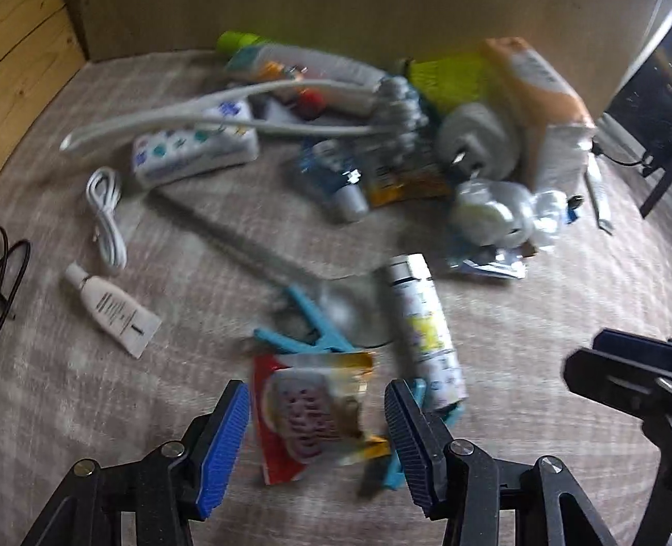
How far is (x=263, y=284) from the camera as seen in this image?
160 mm

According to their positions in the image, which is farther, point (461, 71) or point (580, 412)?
point (461, 71)

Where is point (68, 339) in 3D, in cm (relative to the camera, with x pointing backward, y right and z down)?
(-13.1, -15.1, 3.4)

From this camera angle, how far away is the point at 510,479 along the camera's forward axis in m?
0.063

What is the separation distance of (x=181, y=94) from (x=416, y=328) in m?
0.247

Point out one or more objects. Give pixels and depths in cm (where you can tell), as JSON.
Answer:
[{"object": "white power strip", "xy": [193, 150], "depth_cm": 15.9}, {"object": "white spray can", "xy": [422, 325], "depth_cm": 15.4}, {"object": "white cable", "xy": [108, 217]}]

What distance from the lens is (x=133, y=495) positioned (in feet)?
0.174

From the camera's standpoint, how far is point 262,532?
0.374 ft

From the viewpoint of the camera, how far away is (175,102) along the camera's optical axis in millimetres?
205

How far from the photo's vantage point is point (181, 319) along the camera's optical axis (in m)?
0.147

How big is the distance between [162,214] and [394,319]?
14.4 centimetres

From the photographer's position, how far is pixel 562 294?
0.623ft

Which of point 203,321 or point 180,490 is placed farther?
point 203,321

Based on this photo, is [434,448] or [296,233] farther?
[296,233]

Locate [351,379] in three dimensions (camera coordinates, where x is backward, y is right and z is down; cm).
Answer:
(-12.6, 0.7, 4.3)

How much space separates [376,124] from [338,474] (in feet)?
0.641

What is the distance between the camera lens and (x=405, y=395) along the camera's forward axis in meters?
0.097

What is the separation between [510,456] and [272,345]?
0.502 ft
